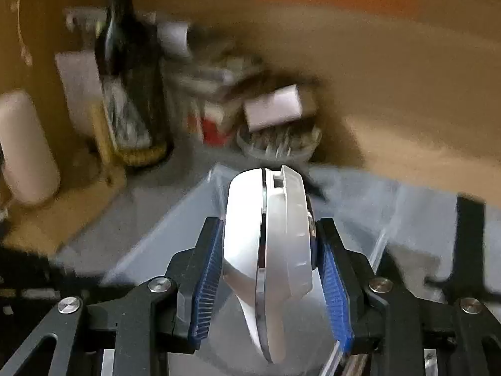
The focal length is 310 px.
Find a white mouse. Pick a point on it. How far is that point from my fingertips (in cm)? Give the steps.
Where the fingertips would meet: at (269, 237), depth: about 12.9 cm
White mouse: at (270, 255), depth: about 10.3 cm
Ahead = object depth - fingertip depth = 10.3 - 12.9 = -2.6 cm
Right of the fingertips: about 0.0 cm
Down from the fingertips: about 0.0 cm
Straight-line distance = sqrt(ahead^2 + right^2 + down^2) = sqrt((-2.6)^2 + 0.0^2 + 0.0^2) = 2.6 cm
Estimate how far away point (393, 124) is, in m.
0.381
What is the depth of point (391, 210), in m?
0.331
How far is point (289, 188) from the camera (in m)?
0.120
